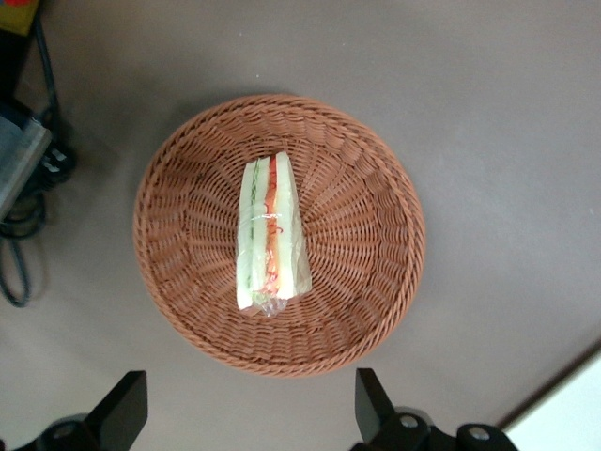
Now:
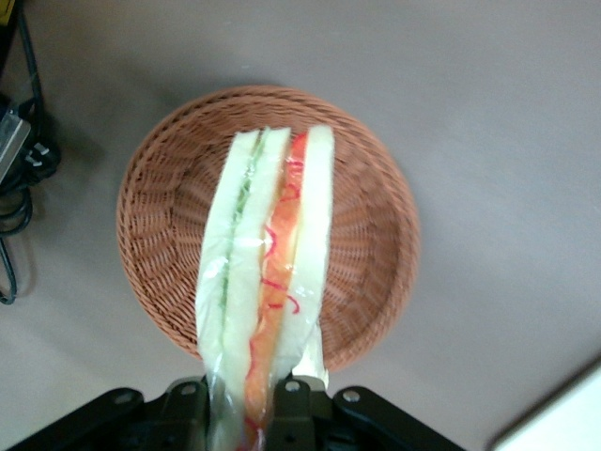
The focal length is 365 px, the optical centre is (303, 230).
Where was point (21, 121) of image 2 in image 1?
[44, 130]
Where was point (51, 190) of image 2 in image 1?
[64, 195]
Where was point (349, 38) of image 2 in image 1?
[356, 49]
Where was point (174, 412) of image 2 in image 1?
on the gripper
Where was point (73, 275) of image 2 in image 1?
[85, 278]
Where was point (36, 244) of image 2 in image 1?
[48, 248]
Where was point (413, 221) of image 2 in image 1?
[419, 221]
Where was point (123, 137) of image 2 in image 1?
[137, 143]
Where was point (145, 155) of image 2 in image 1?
[162, 161]
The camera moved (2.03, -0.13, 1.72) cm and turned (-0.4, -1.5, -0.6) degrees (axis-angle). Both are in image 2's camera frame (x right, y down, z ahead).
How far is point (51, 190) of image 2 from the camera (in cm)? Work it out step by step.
In image 1: (64, 195)
Lens distortion: small
Without the rotation = (64, 195) rotated by (0.4, 1.5, 0.6) degrees = (78, 191)
Parallax in x = 78 - 51 = 27 px
Pixels from centre = 78 - 303 = -225 px
Depth = (focal length * move right - pixels from centre * move ahead) / parallax = (365 * 2.03 - (-225) * 1.72) / 27 = (740.95 - (-387)) / 27 = 1127.95 / 27 = 41.8 cm
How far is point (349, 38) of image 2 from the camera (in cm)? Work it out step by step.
In image 1: (356, 49)
Lens distortion: small
Without the rotation = (356, 49) rotated by (0.4, 1.5, 0.6) degrees = (368, 46)
Parallax in x = 368 - 349 = 19 px
Pixels from centre = 368 - 303 = 65 px
Depth = (focal length * move right - pixels from centre * move ahead) / parallax = (365 * 2.03 - 65 * 1.72) / 19 = (740.95 - 111.8) / 19 = 629.15 / 19 = 33.1 cm
